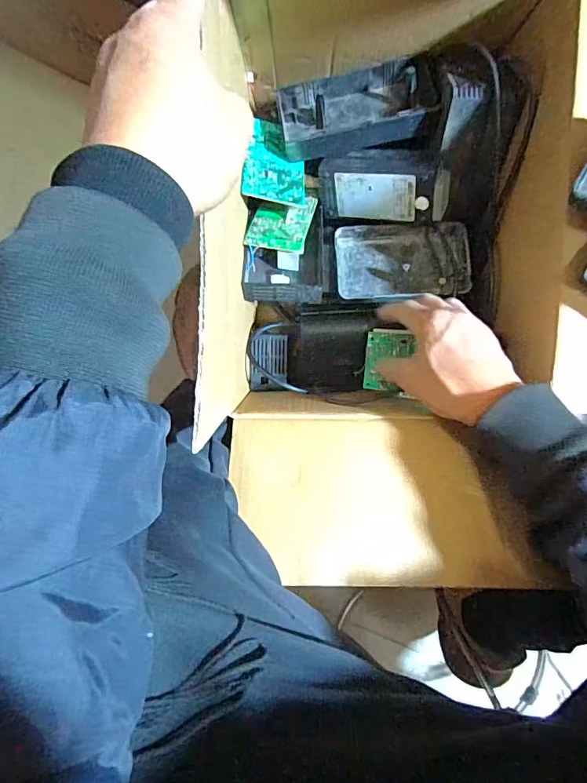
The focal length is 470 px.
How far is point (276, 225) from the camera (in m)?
0.51
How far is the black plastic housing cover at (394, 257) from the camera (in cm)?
53.7
